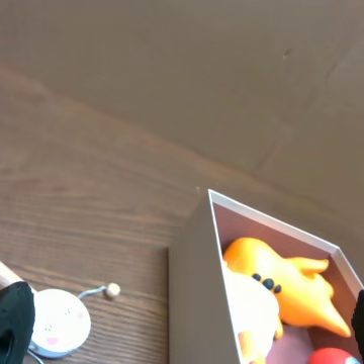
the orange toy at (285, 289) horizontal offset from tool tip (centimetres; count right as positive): 9.4
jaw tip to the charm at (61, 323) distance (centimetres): 18.5
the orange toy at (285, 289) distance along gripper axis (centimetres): 18.7
